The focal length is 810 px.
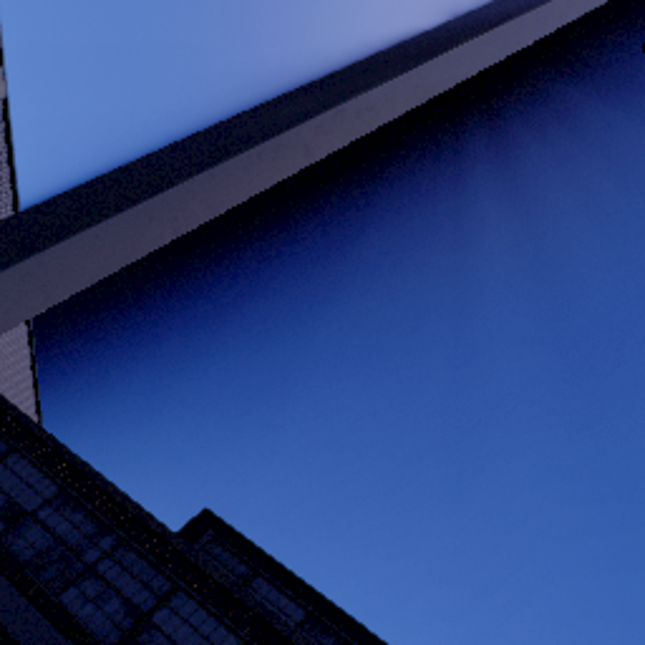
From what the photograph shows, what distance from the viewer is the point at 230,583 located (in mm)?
11682

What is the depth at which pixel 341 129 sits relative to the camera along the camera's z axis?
2.72 meters

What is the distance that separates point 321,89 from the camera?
2709 mm

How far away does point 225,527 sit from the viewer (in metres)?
16.2

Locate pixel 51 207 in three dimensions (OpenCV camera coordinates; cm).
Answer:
(-68, -29, 193)

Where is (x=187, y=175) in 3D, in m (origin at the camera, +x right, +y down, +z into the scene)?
(-0.37, -0.40, 2.14)

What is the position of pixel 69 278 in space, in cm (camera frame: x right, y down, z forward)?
(-63, -11, 190)

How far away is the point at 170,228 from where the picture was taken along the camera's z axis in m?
2.16

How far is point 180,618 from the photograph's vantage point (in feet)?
37.4

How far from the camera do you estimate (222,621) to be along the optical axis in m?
11.4

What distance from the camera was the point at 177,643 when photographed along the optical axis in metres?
11.1

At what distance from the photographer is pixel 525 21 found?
11.9 feet
